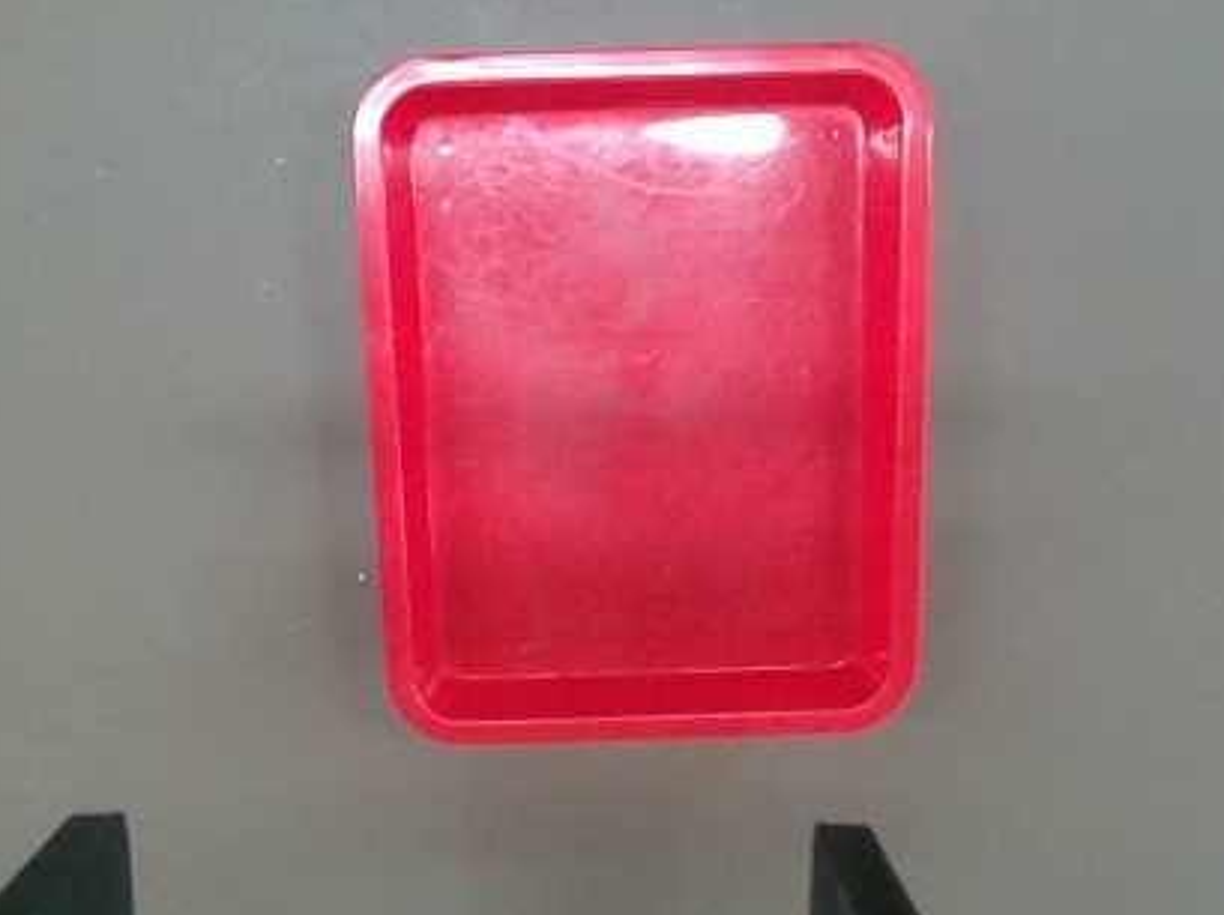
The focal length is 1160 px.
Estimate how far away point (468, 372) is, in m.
0.576
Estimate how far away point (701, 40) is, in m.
0.547
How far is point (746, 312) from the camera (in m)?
0.570
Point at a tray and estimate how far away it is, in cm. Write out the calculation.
Position in the image: (644, 396)
Opposite edges: (639, 53), (665, 737)
Size in the image = √((665 - 639)² + (737 - 53)²) = 684 px
Physical size ≈ 33.0 cm
Distance from the camera = focal length × physical size / size in the image = 1160 × 33.0 / 684 = 56.0 cm
